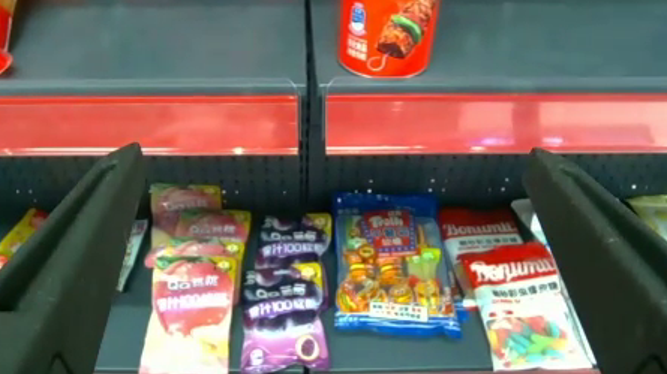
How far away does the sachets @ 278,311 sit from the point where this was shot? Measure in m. 0.647 meters
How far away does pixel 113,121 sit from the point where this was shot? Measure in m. 0.319 meters
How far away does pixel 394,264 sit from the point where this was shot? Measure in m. 0.691 meters
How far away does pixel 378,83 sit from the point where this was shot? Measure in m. 0.326 meters
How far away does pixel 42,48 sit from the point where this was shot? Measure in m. 0.357 meters
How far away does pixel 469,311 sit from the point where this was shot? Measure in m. 0.676 meters
